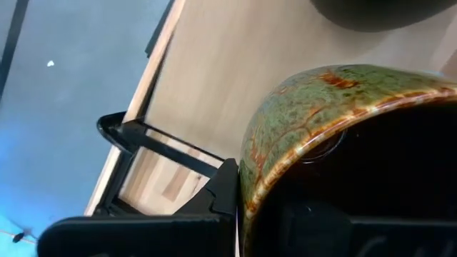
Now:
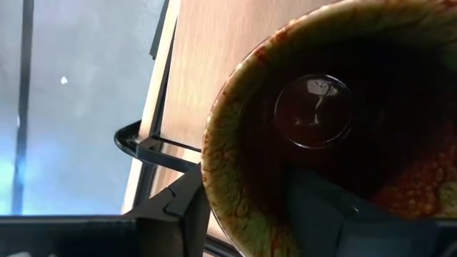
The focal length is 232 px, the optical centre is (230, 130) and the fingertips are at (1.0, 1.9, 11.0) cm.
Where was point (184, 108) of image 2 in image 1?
[171, 102]
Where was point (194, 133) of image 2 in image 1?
[177, 125]
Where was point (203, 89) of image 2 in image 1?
[191, 87]
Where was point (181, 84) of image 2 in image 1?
[173, 79]
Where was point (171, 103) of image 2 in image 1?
[159, 95]
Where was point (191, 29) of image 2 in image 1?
[189, 31]
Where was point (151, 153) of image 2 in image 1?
[136, 134]
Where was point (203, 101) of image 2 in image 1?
[188, 99]
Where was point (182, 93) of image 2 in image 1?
[171, 88]
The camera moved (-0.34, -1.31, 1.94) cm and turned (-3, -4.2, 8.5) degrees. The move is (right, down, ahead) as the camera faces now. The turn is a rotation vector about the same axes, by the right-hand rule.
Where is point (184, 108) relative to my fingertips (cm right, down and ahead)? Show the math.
Same point in image 1: (171, 102)
Lens distortion: small, but there's too little parallax to triangulate reliably
Depth by eye ≈ 19.8 cm
Right of the camera = (x - centre x) * depth / focal length = (184 - 230) * 19.8 / 232 = -3.9 cm
Down from the camera = (y - centre y) * depth / focal length = (108 - 130) * 19.8 / 232 = -1.9 cm
From the fingertips = (right, down, depth) - fingertips = (-3.9, -1.9, 19.8) - (1.0, 1.9, 11.0) = (-4.9, -3.8, 8.8) cm
Would closing now pinch that exact spot? no
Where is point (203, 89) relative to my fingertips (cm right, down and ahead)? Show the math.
Same point in image 1: (191, 87)
Lens distortion: small
With the camera's turn undone = (191, 87) rotated by (3, 4.2, -8.5) degrees = (201, 80)
Disparity in y = 80 - 89 = -9 px, too small to triangulate
Depth by eye ≈ 19.1 cm
Right of the camera = (x - centre x) * depth / focal length = (203 - 230) * 19.1 / 232 = -2.2 cm
Down from the camera = (y - centre y) * depth / focal length = (89 - 130) * 19.1 / 232 = -3.4 cm
From the fingertips = (right, down, depth) - fingertips = (-2.2, -3.4, 19.1) - (1.0, 1.9, 11.0) = (-3.2, -5.3, 8.1) cm
Would closing now pinch that exact spot? no
